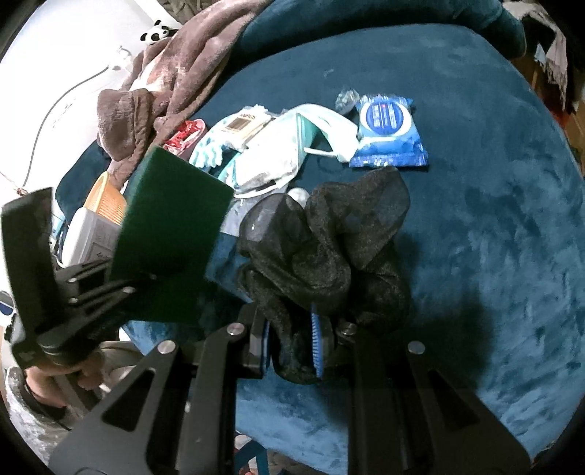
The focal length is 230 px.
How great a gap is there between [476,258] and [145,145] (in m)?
0.776

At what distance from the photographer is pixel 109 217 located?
33.8 cm

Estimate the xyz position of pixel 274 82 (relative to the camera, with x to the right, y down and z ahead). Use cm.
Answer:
(-3.1, -31.8, 39.9)

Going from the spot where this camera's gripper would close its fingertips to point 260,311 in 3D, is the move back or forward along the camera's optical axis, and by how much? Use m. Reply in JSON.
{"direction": "back", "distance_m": 0.041}

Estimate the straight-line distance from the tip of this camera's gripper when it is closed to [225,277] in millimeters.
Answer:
124

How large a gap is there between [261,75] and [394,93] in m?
0.353

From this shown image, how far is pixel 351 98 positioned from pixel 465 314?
270 millimetres

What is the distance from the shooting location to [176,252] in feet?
0.530

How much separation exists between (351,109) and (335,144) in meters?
0.089

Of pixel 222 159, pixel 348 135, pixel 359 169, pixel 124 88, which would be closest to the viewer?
pixel 348 135

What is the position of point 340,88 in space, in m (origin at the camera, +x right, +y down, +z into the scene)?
(0.082, -0.229, 0.297)

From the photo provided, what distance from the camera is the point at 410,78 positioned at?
0.808ft

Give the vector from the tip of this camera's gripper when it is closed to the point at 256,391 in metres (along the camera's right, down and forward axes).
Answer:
(-0.031, 0.109, 0.037)

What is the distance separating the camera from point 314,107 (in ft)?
0.702

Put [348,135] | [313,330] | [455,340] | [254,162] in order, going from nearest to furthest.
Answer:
[313,330] → [455,340] → [348,135] → [254,162]

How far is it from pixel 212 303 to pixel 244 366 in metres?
0.176

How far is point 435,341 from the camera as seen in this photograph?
12.2cm

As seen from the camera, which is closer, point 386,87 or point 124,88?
point 386,87

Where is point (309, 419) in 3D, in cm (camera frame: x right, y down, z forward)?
(1.7, 15.6, 13.8)

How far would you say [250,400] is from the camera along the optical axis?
164 mm

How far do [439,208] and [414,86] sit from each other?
212mm

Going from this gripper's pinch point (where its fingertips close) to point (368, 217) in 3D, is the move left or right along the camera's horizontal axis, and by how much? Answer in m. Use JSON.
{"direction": "right", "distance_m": 0.029}

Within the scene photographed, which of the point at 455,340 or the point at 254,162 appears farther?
the point at 254,162

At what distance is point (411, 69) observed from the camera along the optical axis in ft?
0.830

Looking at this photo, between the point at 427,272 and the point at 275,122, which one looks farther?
the point at 275,122

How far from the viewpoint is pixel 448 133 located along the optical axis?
0.185m

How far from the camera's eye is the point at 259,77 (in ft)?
1.475
